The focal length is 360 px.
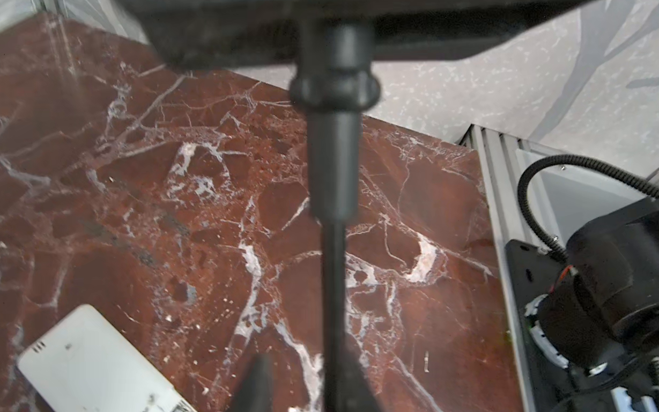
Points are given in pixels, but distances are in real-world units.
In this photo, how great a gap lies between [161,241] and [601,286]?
362 millimetres

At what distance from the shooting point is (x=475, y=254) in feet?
1.41

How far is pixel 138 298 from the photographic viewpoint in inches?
11.95

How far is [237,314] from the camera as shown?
317 millimetres

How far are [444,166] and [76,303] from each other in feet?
1.46

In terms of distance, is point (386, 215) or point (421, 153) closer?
point (386, 215)

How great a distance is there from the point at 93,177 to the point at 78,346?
173 mm

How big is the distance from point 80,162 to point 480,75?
1.755 feet

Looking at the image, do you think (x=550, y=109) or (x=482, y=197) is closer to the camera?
(x=482, y=197)

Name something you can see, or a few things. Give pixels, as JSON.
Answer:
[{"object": "screwdriver", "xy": [334, 159]}]

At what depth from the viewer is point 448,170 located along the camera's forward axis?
1.671 ft

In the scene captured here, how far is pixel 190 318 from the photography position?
306mm

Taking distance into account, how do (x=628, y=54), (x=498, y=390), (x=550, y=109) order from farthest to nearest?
1. (x=550, y=109)
2. (x=628, y=54)
3. (x=498, y=390)

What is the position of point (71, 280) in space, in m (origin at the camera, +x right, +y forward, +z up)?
(-0.219, 0.297, -0.058)

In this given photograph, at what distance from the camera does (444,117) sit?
0.59 metres

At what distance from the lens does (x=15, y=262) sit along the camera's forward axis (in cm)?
29.3

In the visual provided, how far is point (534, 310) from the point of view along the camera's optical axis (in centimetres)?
37.5

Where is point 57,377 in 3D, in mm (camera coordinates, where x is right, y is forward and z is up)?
(-184, 243, -107)
